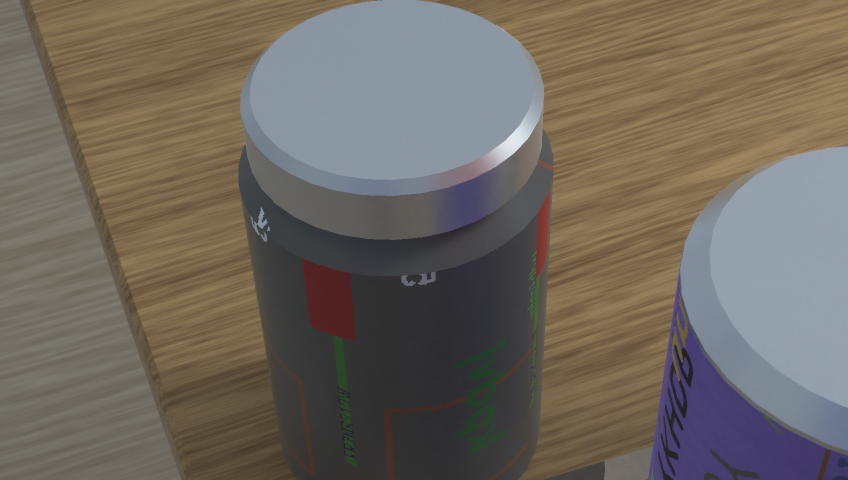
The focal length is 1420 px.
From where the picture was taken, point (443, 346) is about 277 mm away.
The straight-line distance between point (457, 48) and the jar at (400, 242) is 42 mm.
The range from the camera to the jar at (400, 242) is 261 mm.
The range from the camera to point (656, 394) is 353 mm.
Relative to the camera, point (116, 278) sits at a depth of 399 mm.
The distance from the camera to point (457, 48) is 276 mm.
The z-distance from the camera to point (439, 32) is 280 mm.
